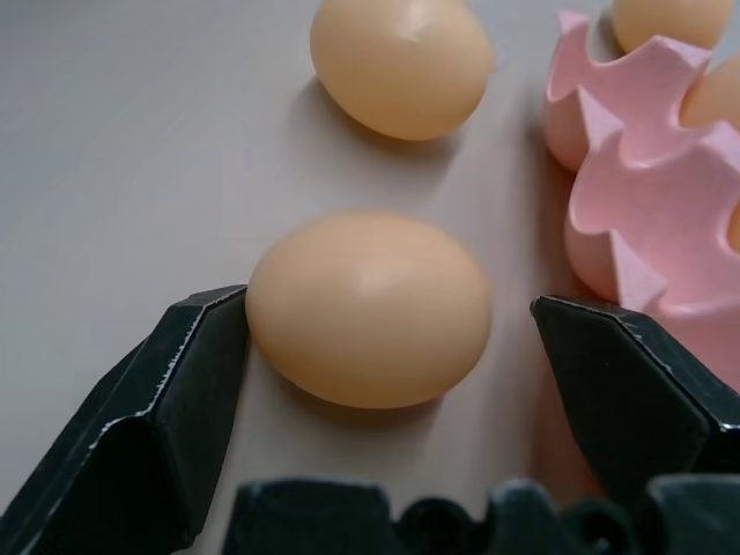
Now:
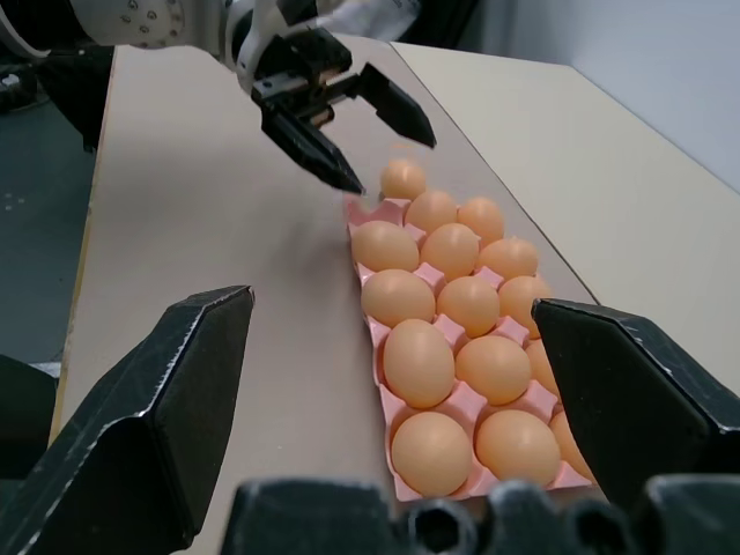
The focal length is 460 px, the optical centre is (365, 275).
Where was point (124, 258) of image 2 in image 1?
out of view
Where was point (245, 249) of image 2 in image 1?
[291, 104]
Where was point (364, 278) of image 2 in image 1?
[628, 286]
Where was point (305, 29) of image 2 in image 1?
out of view
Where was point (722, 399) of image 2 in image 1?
on the gripper
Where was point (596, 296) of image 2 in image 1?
out of view
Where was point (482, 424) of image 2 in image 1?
out of view
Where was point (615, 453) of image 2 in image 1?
on the gripper
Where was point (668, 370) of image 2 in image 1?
on the gripper
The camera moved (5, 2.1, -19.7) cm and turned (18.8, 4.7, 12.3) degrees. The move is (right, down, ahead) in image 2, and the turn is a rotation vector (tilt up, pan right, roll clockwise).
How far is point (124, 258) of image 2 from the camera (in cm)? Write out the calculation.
In image 1: out of view, so can't triangulate
Depth ≈ 30.2 cm
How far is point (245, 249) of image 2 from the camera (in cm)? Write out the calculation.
In image 1: (291, 104)
Lens distortion: small
Corrected for the turn = (291, 104) rotated by (-18.8, -4.7, -12.3) degrees = (239, 282)
Parallax in y = 282 - 249 = 33 px
Pixels from centre = 282 - 275 = 7 px
Depth = (focal length * move down - pixels from centre * move ahead) / parallax = (460 * 2.1 - 7 * (-19.7)) / 33 = (966 - (-137.9)) / 33 = 1103.9 / 33 = 33.5 cm
